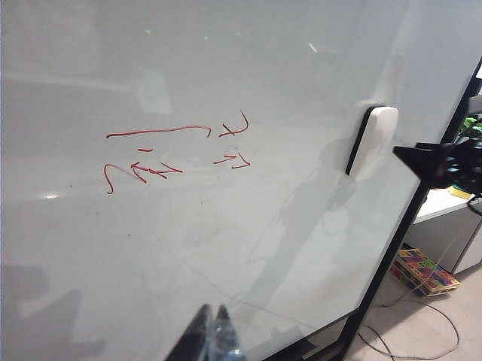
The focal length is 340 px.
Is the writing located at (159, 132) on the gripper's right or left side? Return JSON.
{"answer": "left"}
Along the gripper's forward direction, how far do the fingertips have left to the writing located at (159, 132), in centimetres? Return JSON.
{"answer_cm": 26.2}
